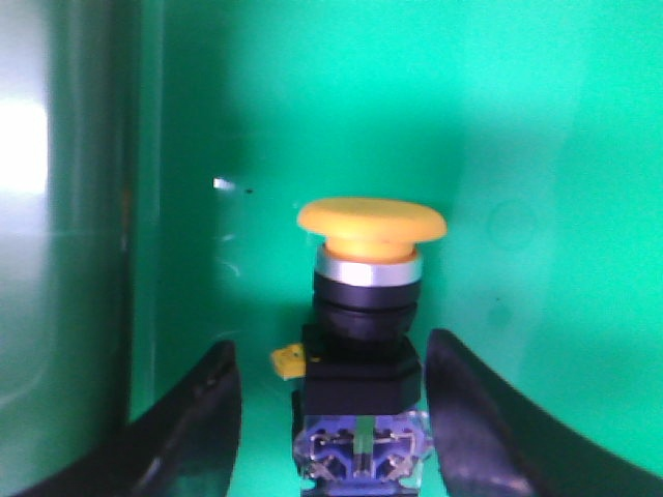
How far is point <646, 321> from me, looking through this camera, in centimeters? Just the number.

16.5

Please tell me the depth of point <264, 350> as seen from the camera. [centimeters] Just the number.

14.8

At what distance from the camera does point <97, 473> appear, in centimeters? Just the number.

6.7

